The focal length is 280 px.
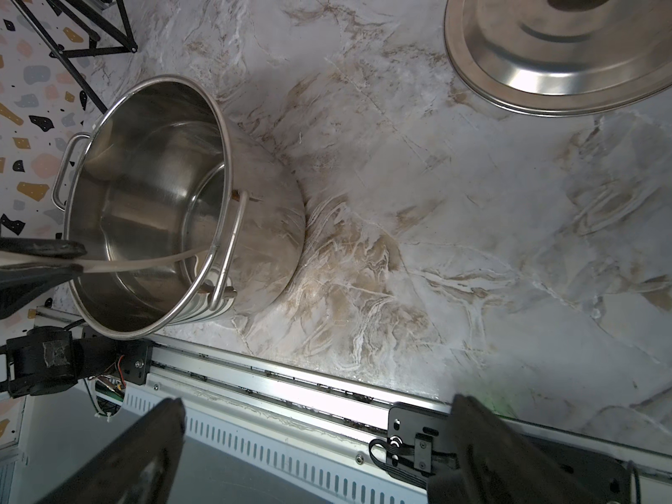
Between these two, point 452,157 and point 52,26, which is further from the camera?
point 52,26

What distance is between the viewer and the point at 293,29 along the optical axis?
446 mm

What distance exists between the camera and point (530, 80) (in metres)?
0.312

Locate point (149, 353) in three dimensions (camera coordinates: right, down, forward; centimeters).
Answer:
(-32.4, 16.3, 47.1)

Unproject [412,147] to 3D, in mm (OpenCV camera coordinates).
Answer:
(94, -122, 356)

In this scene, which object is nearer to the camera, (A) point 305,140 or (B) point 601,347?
(B) point 601,347

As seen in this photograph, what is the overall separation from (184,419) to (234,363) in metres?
0.353

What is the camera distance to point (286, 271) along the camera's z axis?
35.9cm

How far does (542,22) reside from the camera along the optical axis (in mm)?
307

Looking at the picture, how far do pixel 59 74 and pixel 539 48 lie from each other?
98.2cm

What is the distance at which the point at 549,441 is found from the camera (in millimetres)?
276

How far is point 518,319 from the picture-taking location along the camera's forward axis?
0.297 m

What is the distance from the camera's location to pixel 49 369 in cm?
39.1

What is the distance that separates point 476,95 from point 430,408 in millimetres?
335

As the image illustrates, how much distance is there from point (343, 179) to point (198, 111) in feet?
0.654

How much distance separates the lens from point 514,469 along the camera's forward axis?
0.071 metres

